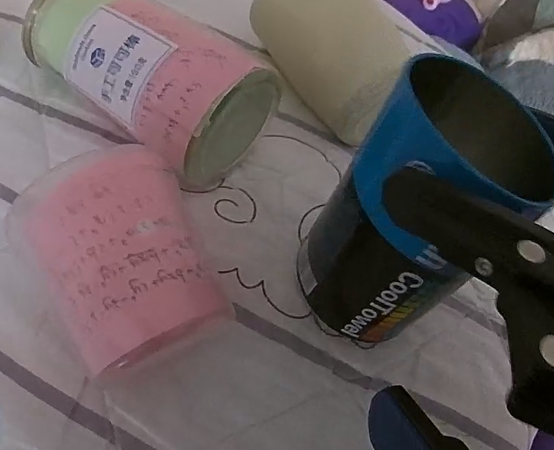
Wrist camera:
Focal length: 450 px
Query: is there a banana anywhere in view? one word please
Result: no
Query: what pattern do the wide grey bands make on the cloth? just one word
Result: stripes
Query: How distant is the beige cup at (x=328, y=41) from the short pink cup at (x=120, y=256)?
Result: About 168 mm.
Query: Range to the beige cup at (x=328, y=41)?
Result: About 231 mm.
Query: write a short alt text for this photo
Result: a black gripper reaches over several cylindrical containers on a pale quilted cloth.
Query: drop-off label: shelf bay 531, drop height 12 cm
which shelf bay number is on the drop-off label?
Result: the label says shelf bay 531.
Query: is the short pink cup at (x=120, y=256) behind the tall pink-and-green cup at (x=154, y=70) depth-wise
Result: No.
